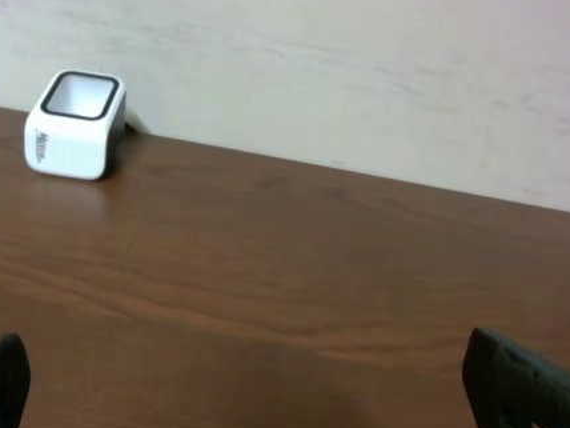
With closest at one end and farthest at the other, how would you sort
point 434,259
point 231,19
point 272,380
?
point 272,380, point 434,259, point 231,19

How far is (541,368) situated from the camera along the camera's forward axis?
7.8 cm

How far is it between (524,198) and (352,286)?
0.386 metres

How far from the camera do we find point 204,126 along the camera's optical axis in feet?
1.953

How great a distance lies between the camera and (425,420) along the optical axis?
11.49 inches

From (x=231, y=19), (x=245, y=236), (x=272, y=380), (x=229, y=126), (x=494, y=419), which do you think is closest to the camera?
(x=494, y=419)

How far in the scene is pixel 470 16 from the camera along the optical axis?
0.532m

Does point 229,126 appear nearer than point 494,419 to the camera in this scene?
No

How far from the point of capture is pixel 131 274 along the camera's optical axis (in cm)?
34.8

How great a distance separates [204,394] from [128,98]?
1.446ft

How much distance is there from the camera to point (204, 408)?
0.260 meters

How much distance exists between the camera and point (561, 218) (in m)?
0.639

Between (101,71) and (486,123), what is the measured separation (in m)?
0.515

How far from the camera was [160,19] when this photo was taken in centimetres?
52.6

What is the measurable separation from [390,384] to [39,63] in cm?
57.0

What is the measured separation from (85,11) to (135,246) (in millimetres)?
337

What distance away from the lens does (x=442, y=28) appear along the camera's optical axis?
53.8 centimetres

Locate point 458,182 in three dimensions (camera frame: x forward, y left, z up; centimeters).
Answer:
(63.9, -24.3, 4.5)

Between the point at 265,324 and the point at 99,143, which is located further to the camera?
the point at 99,143

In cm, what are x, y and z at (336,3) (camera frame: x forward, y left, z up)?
(52.2, -5.9, 25.0)

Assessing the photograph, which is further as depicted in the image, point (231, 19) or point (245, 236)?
point (231, 19)

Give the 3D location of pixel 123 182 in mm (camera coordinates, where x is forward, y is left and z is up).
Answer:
(472, 183, 36)
